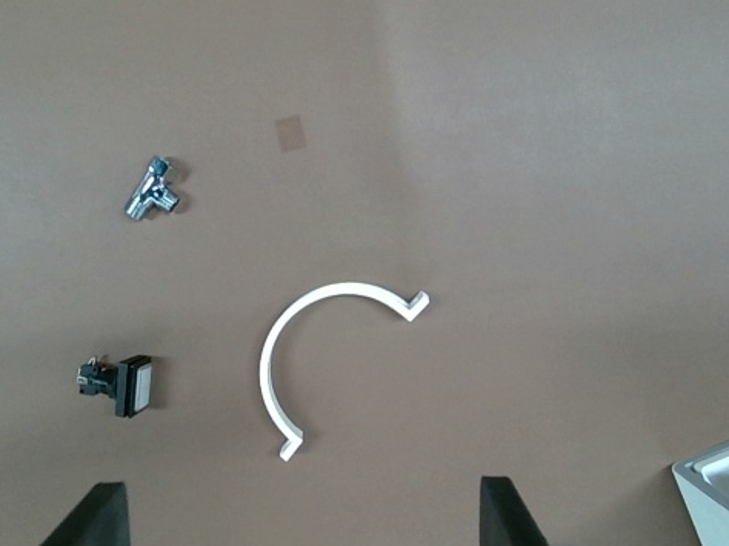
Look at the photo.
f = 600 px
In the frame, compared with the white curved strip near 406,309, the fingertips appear lower.
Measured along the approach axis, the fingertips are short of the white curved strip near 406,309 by 0.37 m.
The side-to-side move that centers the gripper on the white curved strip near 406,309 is 0.07 m to the right.
